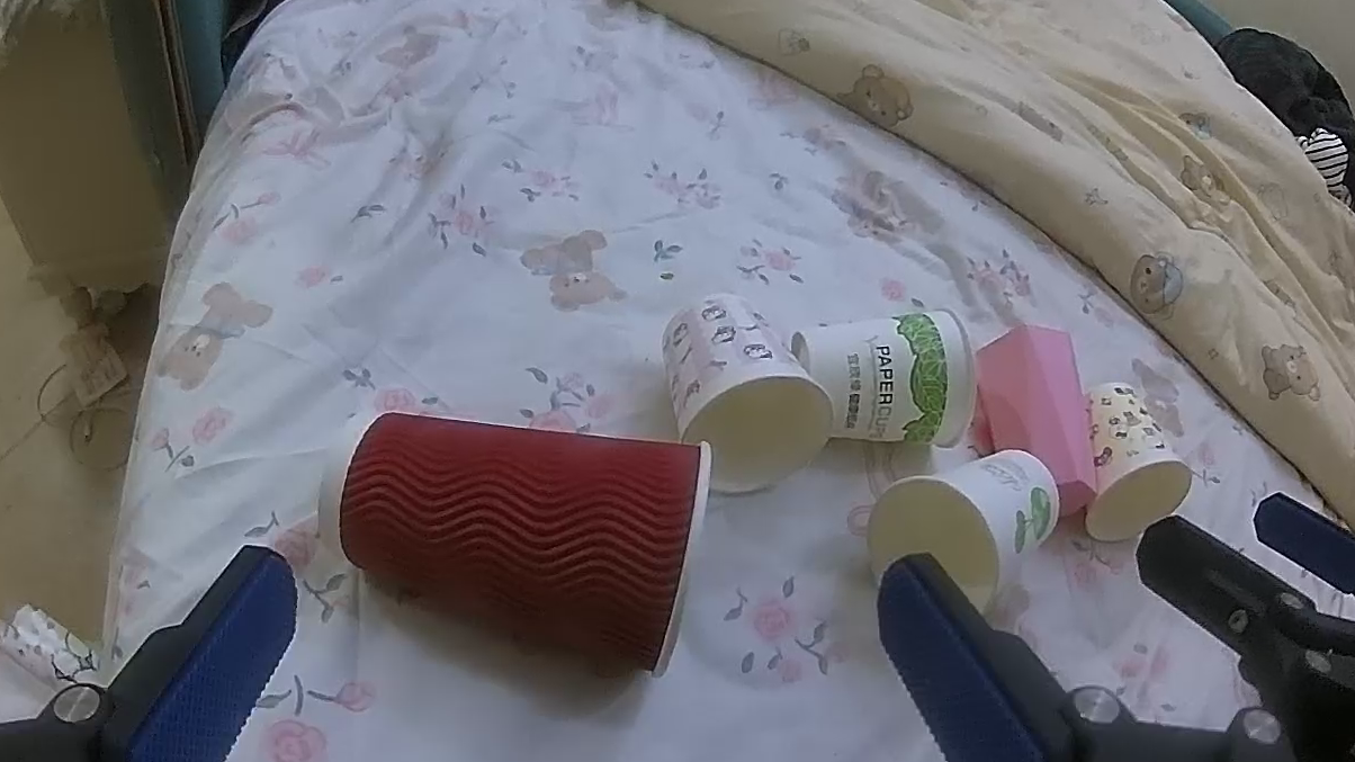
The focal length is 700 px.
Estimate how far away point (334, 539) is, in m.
0.23
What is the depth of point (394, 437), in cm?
23.7
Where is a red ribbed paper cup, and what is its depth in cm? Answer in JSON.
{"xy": [558, 541], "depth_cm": 21.1}
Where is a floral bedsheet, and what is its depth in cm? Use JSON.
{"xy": [465, 186], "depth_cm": 42.4}
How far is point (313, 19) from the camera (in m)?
0.53
